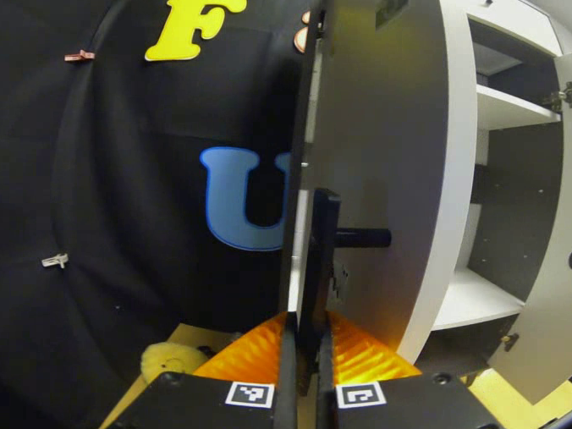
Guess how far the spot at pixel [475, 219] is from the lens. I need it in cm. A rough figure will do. roughly 62 cm
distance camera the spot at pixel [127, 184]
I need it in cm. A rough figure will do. roughly 68 cm
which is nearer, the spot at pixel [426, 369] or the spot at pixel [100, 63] the spot at pixel [426, 369]
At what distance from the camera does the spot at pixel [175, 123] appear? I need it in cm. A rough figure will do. roughly 65 cm
